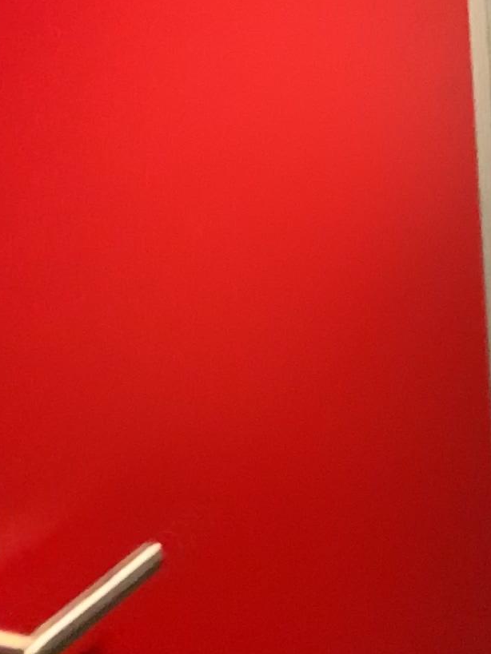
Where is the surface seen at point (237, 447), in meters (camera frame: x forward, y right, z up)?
(0.97, -0.01, -0.09)

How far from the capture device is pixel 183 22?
885 millimetres

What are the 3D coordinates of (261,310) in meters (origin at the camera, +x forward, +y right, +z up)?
(1.00, 0.01, 0.01)

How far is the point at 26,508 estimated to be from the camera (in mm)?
751

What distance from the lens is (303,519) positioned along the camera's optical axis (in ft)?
3.49

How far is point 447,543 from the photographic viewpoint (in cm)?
137

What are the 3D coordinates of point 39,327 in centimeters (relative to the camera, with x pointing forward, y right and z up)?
(76, -12, 0)

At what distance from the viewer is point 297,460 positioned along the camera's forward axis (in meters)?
1.05

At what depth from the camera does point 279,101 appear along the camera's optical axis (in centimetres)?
101

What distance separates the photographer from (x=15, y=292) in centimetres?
74

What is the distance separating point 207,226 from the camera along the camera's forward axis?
0.92 m

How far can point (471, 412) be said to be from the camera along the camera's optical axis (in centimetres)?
143
